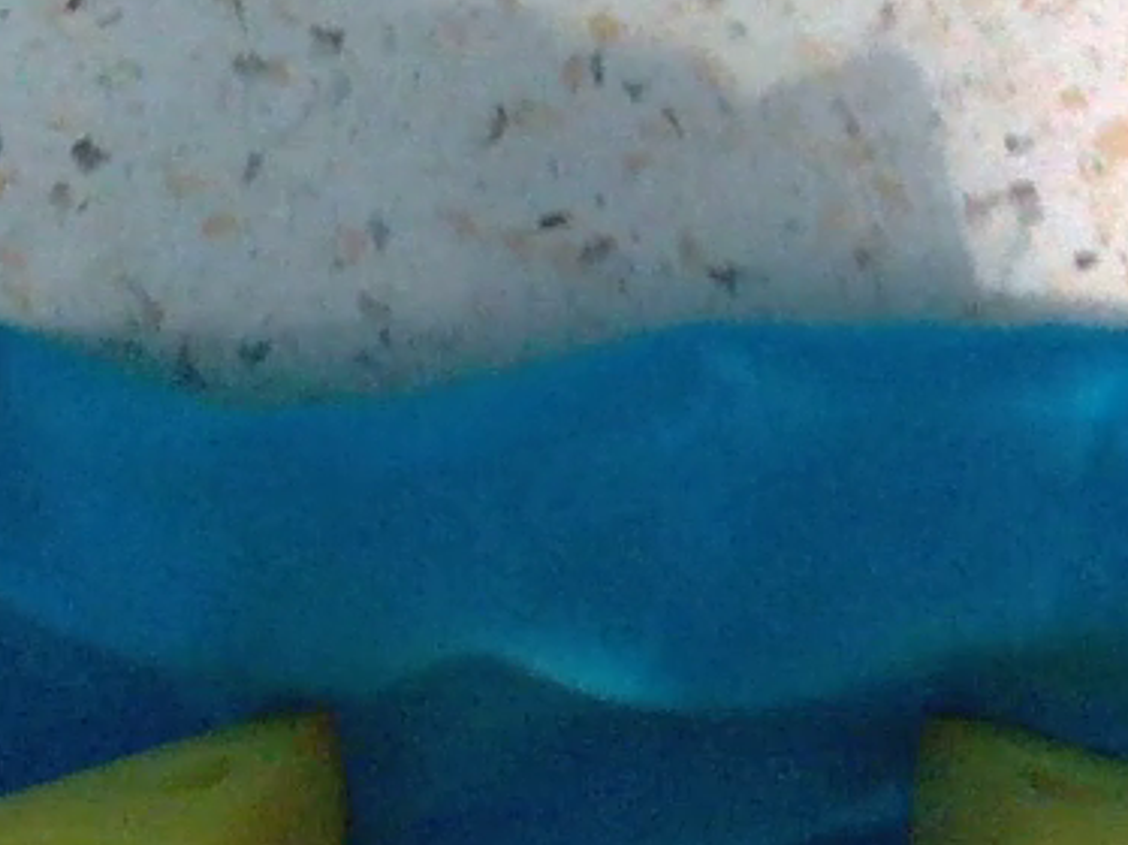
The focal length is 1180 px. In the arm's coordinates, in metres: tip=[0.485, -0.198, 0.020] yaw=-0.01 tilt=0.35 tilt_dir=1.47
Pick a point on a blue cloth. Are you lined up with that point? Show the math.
Blue cloth: at (637, 605)
Spot straight below the gripper: (622, 780)
Offset right in the picture: about 0.001 m
Offset up in the picture: about 0.017 m
Picture right, in the arm's axes = (cos(yaw), sin(yaw)) = (cos(-0.01), sin(-0.01)) = (1.000, -0.010)
Picture up, in the arm's axes = (-sin(yaw), cos(yaw)) = (0.010, 1.000)
Move = offset right * picture right + offset up * picture up = 0.001 * (1.000, -0.010) + 0.017 * (0.010, 1.000) = (0.001, 0.017) m
Goal = tip + move = (0.485, -0.198) + (0.001, 0.017) = (0.486, -0.181) m
Distance to move = sqrt(0.001^2 + 0.017^2) = 0.017 m
Lined up (within 0.02 m)? 0.017 < 0.02, so yes
